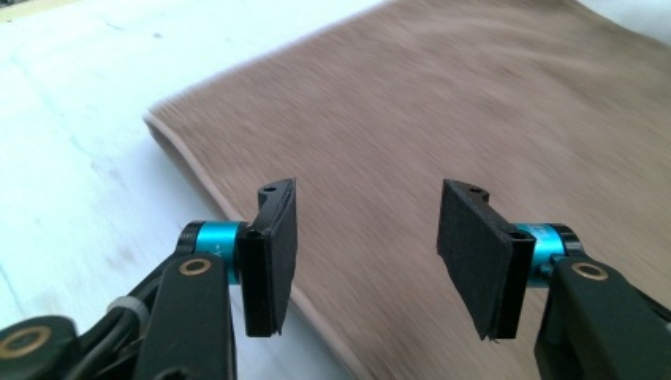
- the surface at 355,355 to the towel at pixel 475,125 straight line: 15.9 cm
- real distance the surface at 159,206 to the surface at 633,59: 37.0 cm
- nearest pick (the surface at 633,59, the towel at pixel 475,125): The towel at pixel 475,125
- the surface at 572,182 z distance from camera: 20.1 cm
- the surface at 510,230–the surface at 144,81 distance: 25.2 cm
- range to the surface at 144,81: 23.9 cm
